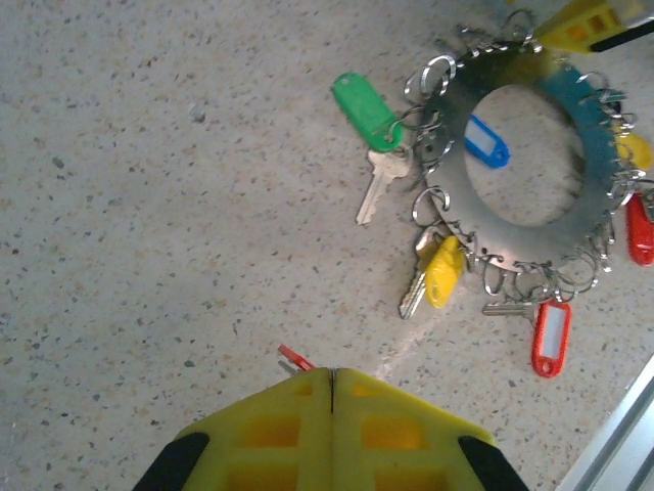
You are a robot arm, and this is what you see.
**Question:** Would a gripper moving from the red-headed key at x=555, y=316 to the green-tagged key at x=360, y=101 need to go rightward in the frame?
**Answer:** no

**Question:** To hold on to the red-headed key at x=555, y=316 with a single half-width crop, which side should I cut away, right or left?
**Answer:** left

**Question:** For a viewer looking at a mirror reflection of this photo, which item sits on the left-hand side, the green-tagged key at x=360, y=101 or the blue-tagged key at x=484, y=143?
**Answer:** the blue-tagged key

